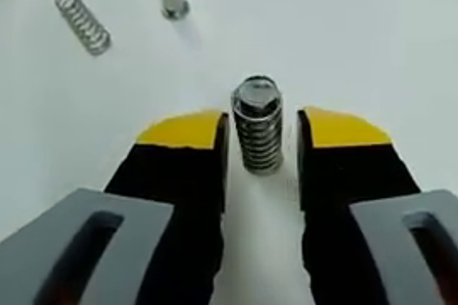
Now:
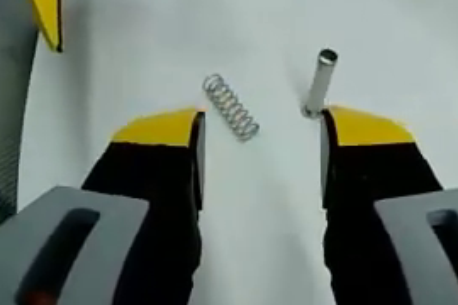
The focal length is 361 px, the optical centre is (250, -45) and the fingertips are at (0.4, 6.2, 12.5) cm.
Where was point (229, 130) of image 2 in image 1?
[81, 44]
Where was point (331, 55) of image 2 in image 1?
out of view
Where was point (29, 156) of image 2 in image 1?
out of view
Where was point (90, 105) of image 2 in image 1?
out of view
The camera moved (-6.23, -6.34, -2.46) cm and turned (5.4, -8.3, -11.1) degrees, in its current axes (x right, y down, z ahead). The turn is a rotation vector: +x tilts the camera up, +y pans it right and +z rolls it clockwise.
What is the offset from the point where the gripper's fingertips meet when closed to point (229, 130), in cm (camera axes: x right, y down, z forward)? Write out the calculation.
In image 1: (81, 44)
Lens distortion: too large to triangulate
Estimated depth ~ 21.9 cm
Right of the camera ~ -1.4 cm
Down from the camera ~ 11.7 cm
Offset = (right, down, depth) - fingertips = (-1.4, 11.7, 21.9) - (0.4, 6.2, 12.5) = (-1.8, 5.5, 9.4) cm
Would closing now pinch that exact spot? no
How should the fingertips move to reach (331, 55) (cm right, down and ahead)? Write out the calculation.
In image 1: out of view, so can't triangulate
Estimated depth ~ 20.8 cm
Right of the camera ~ 4.9 cm
Down from the camera ~ 6.0 cm
Offset = (right, down, depth) - fingertips = (4.9, 6.0, 20.8) - (0.4, 6.2, 12.5) = (4.5, -0.2, 8.3) cm
Would closing now pinch that exact spot? no
